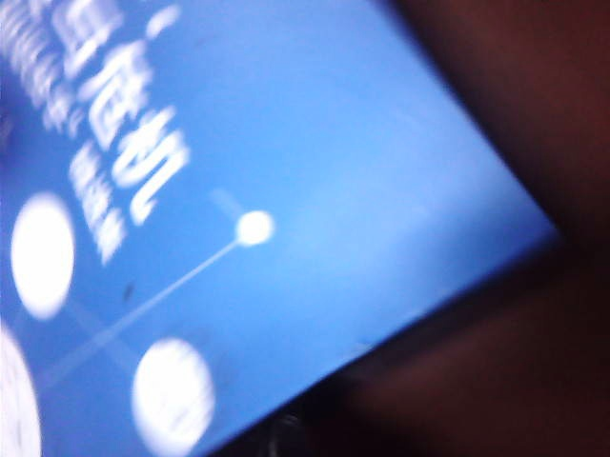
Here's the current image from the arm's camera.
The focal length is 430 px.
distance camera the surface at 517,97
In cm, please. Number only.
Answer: 9.1
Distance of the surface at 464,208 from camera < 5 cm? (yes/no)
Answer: no
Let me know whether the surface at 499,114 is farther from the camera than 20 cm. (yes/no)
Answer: no
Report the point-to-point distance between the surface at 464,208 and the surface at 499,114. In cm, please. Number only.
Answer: 2.2
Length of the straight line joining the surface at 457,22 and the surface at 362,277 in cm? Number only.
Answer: 6.1
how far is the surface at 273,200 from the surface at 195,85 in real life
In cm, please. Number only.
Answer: 4.2
